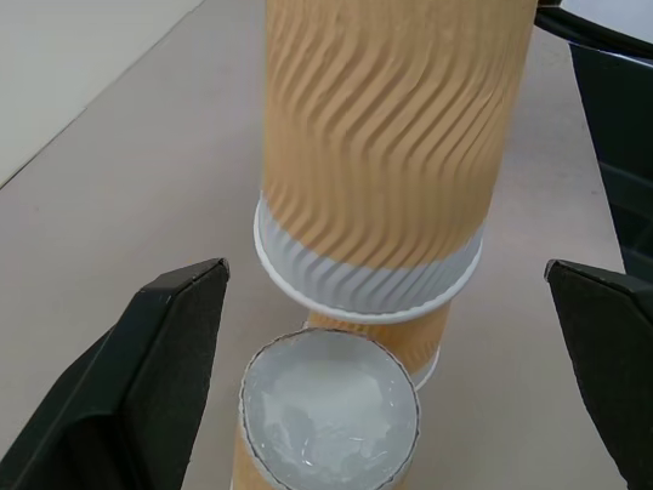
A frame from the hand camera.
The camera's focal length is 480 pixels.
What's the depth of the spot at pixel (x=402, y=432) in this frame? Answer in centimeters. It's 13.5 cm away.
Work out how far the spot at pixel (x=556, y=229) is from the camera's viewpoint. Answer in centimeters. Depth: 31.4 cm.
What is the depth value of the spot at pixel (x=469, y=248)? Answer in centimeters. Somewhere near 12.2 cm.
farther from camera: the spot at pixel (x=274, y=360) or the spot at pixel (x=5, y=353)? Farther: the spot at pixel (x=5, y=353)
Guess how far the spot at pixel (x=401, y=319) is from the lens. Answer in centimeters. I'd estimate 12.7 cm.
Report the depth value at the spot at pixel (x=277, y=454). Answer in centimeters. About 13.0 cm.
